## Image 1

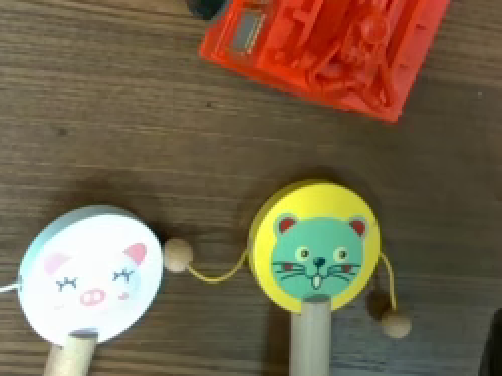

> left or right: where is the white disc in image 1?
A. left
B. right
A
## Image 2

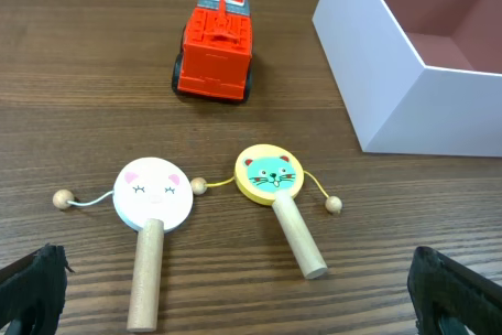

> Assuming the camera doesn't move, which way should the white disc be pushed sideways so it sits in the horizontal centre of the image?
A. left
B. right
B
